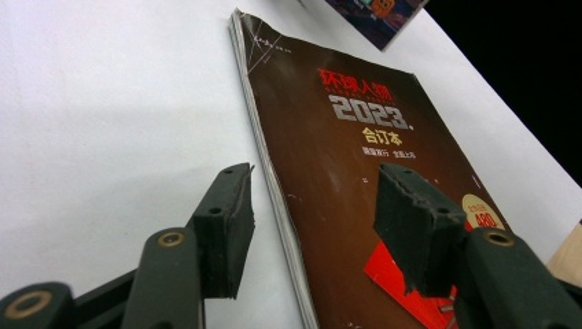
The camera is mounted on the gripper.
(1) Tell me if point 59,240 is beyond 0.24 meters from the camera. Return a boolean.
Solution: false
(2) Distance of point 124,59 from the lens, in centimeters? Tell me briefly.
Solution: From the lens, point 124,59 is about 15.5 centimeters away.
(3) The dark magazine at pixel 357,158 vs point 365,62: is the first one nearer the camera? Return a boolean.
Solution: true
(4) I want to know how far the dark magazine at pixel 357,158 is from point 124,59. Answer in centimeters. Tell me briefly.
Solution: Straight-line distance, the dark magazine at pixel 357,158 to point 124,59: 14.7 centimeters.
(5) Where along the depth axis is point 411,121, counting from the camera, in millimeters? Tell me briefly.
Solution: The camera sees point 411,121 at a depth of 264 millimeters.
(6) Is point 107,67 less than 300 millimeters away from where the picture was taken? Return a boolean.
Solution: true
